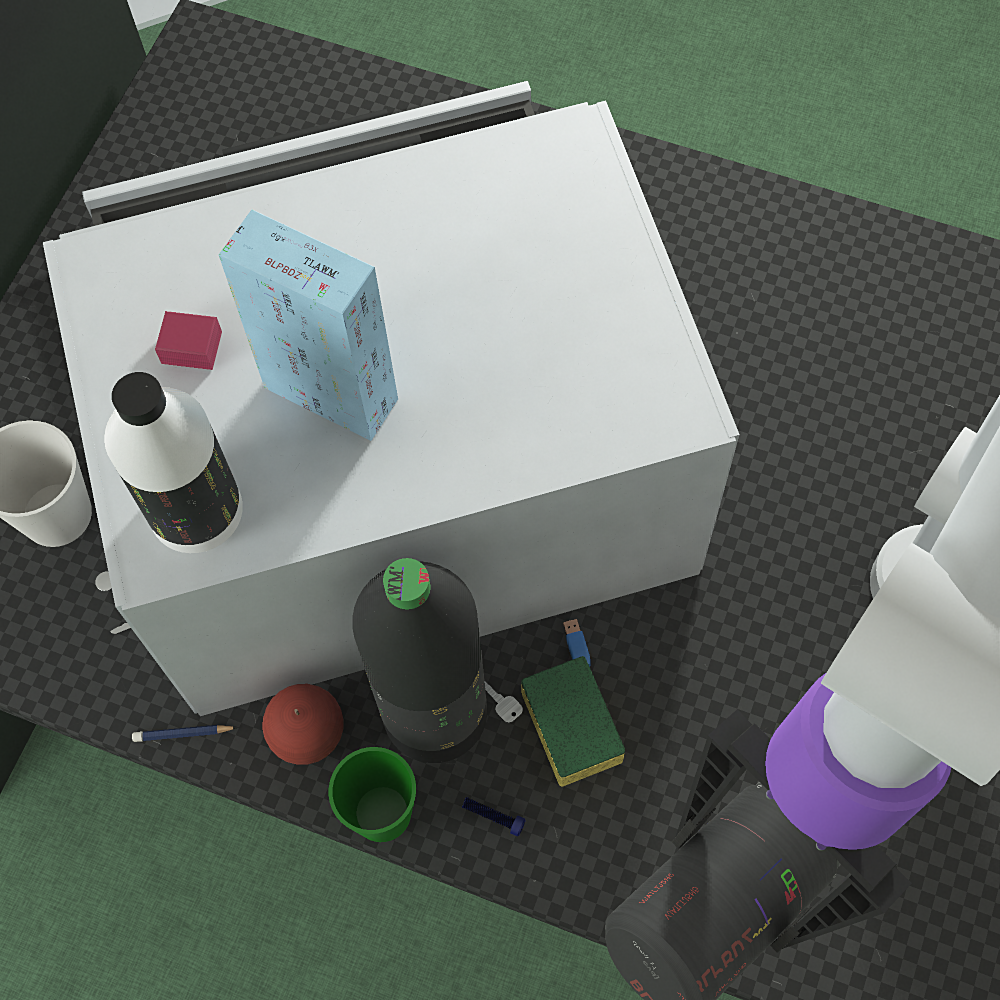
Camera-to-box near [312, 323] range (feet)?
About 3.1 ft from the camera.
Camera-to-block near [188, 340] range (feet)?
About 3.6 ft from the camera.
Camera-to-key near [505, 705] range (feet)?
About 4.2 ft from the camera.
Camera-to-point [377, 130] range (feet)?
About 4.7 ft from the camera.
